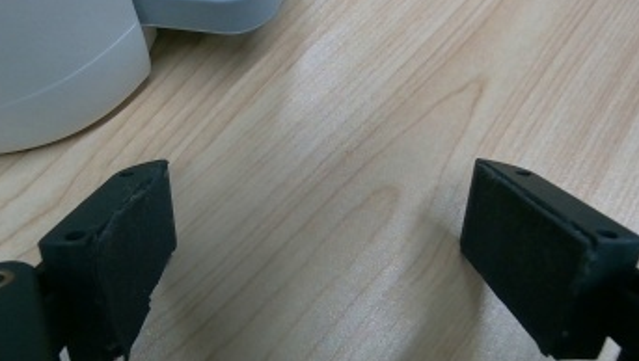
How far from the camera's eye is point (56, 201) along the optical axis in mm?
105

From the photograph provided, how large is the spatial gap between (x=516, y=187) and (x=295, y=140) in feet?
0.199

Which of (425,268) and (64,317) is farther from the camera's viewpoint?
(425,268)

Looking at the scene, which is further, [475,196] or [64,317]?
[475,196]

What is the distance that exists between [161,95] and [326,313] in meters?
0.082

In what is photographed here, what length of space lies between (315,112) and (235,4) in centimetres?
3.8

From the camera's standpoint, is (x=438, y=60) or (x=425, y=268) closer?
(x=425, y=268)

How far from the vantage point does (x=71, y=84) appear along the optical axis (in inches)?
3.91

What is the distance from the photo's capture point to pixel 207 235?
0.104 m

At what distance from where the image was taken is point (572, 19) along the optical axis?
5.91 inches

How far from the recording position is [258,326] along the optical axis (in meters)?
0.095

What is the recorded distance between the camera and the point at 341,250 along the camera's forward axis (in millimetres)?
105

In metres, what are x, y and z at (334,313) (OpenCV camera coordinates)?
(0.004, 0.032, 0.098)

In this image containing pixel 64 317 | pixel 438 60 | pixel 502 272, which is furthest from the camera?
pixel 438 60

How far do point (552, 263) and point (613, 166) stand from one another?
71mm

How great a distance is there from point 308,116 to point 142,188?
0.058 meters

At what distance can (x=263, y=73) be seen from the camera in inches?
5.11

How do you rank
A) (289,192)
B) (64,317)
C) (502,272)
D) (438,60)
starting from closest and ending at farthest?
1. (64,317)
2. (502,272)
3. (289,192)
4. (438,60)

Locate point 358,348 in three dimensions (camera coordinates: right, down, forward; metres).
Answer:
(0.009, 0.040, 0.094)

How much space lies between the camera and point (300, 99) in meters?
0.126

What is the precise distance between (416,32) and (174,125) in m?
0.087

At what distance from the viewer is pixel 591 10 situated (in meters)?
0.153

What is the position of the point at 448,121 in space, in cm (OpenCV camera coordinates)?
(3.9, -1.8, 12.6)
